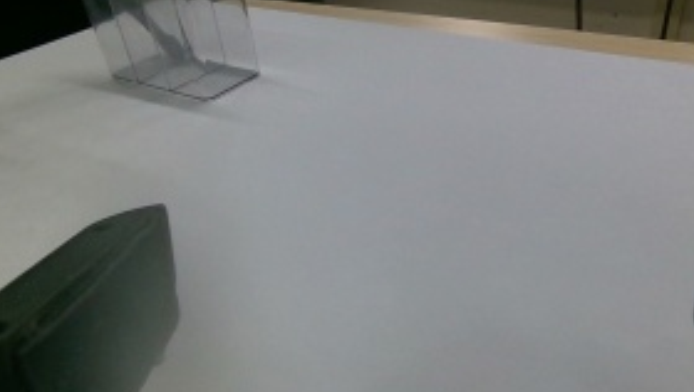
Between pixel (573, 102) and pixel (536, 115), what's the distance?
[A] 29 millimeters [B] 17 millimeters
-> [A] 29 millimeters
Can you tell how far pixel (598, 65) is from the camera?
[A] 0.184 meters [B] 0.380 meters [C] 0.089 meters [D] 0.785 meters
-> [B] 0.380 meters
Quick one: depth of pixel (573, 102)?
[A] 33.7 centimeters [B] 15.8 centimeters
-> [A] 33.7 centimeters
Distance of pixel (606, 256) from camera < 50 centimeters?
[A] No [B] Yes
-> [B] Yes
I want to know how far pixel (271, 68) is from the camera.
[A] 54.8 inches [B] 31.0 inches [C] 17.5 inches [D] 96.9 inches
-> [C] 17.5 inches
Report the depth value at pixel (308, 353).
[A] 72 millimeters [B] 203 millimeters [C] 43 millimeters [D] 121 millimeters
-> [B] 203 millimeters
